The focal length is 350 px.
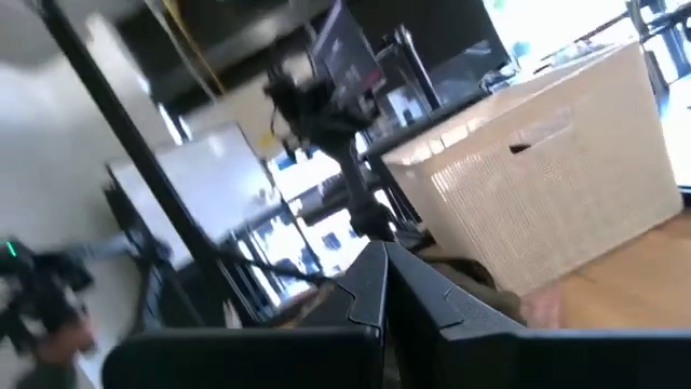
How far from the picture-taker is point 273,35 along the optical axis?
3.202 meters

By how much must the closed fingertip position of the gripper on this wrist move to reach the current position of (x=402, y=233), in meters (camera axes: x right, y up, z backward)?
(0.119, -0.074, -0.748)

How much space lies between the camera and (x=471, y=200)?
40.7 cm

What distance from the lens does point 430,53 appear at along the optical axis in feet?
11.055

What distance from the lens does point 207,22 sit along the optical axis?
313.8cm

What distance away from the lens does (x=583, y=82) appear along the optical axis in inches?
15.13

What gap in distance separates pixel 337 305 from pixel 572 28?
4025 mm

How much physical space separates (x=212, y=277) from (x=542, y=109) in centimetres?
70.8

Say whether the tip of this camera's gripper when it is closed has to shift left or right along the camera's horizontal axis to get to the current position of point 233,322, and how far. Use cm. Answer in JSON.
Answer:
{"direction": "left", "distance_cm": 26.4}

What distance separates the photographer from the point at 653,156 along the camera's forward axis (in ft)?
1.333

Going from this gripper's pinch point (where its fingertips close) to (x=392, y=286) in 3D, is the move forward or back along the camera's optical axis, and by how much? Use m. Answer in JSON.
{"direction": "back", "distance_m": 0.022}

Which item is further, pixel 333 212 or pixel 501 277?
pixel 333 212

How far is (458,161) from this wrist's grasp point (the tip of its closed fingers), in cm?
31.5

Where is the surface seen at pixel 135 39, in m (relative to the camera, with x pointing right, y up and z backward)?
(-1.956, 1.431, -3.160)

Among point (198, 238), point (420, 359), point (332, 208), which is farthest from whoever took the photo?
point (332, 208)

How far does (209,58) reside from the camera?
3219mm

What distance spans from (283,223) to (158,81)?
1.775 metres

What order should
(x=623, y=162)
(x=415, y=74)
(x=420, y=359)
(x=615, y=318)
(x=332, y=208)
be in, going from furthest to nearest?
(x=415, y=74), (x=332, y=208), (x=623, y=162), (x=615, y=318), (x=420, y=359)

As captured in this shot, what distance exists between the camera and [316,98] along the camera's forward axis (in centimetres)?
57.5

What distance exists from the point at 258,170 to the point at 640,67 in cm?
336.7

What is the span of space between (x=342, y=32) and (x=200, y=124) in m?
2.590

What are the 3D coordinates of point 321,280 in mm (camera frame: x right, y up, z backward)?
(-65, -194, -807)

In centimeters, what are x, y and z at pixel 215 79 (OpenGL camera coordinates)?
(-126.9, 110.4, -329.1)

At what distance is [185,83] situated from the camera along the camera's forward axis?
3.281 meters

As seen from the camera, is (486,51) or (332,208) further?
(486,51)

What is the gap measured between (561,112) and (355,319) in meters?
0.424

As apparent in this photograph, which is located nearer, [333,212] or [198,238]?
[198,238]
